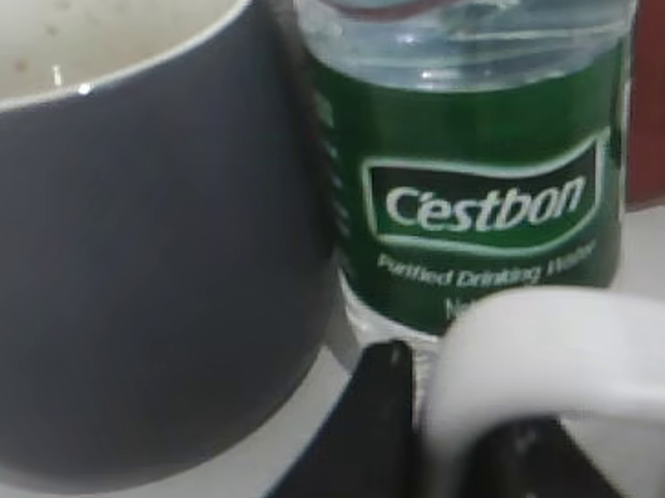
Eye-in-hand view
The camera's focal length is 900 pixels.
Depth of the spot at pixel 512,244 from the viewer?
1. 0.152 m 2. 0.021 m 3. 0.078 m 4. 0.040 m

1

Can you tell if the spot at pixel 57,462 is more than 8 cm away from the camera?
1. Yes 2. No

1

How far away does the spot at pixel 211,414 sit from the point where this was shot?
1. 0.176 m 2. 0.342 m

1

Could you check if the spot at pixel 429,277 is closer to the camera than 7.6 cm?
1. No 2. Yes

1

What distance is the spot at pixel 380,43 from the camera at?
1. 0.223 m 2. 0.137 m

2

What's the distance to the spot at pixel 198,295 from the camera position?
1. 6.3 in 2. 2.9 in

1

